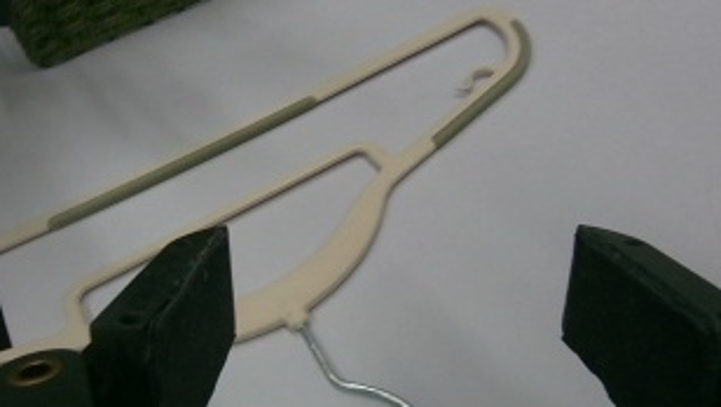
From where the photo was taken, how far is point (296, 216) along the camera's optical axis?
0.227 metres

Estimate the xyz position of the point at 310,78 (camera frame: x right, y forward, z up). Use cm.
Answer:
(-3.0, 30.6, 7.4)

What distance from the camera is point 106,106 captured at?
0.312 m

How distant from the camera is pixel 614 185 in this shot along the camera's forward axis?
0.217 metres

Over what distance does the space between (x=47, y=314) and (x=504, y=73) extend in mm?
246

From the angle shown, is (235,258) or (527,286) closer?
(527,286)

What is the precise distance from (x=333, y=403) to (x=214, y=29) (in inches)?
11.53

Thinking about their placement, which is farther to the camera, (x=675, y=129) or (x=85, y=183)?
(x=85, y=183)

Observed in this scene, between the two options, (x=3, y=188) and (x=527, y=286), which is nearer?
(x=527, y=286)

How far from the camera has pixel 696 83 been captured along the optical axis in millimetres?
259

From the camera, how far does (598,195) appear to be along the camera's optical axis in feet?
0.705

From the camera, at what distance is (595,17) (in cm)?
31.4

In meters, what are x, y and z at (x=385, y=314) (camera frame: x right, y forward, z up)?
(0.009, 0.187, -0.041)

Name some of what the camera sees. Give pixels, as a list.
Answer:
- wire hook (399, 403)

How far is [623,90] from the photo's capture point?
0.262 metres

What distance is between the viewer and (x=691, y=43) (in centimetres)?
28.3

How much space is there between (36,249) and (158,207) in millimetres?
58

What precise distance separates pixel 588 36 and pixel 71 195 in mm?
298
